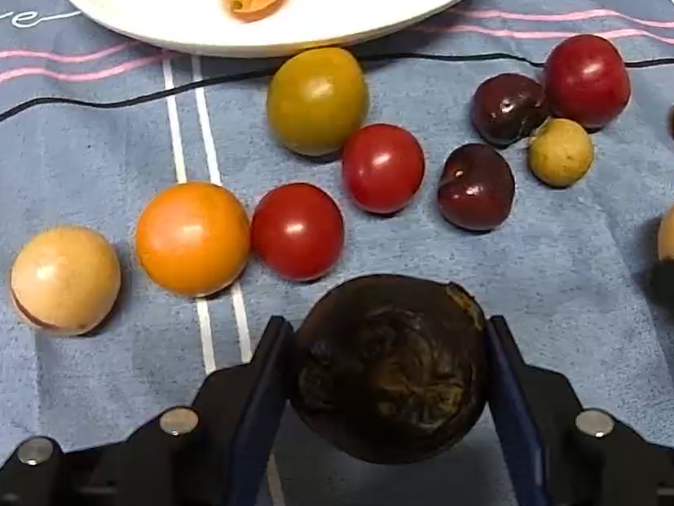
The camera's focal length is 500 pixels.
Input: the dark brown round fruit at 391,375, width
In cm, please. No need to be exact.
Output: 4 cm
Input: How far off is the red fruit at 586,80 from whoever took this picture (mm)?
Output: 195 mm
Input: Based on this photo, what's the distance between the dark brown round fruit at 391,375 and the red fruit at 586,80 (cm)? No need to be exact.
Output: 15 cm
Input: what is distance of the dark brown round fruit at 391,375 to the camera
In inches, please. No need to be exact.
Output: 4 in
